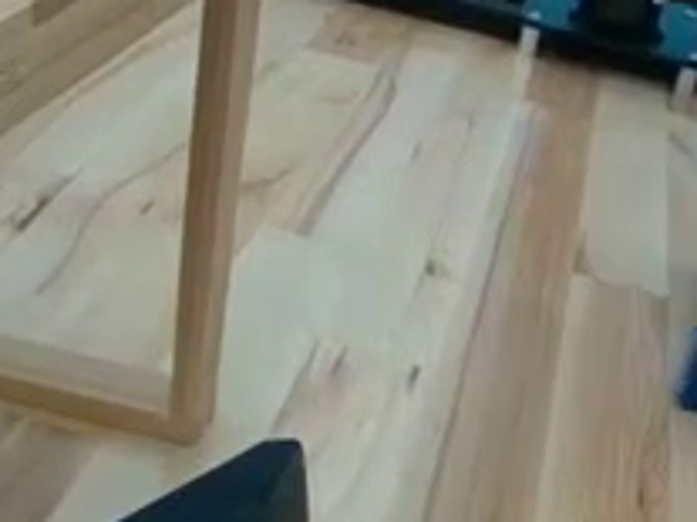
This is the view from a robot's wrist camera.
Give the depth of pixel [361, 503] relative to the camera. (Unit: cm) Leave out the unit.
33.6
What's the camera depth reading for pixel [473, 95] (cm)? Leave out the unit.
65.3
Distance of pixel [156, 217] from the lens (cm)? Leave out the unit.
46.7
Tell me the distance from the viewpoint to pixel [69, 271]. (Unit: cm) Leave out the unit.
42.1
Does the camera see pixel [402, 234] from a shorter distance than pixel [82, 415]?
no
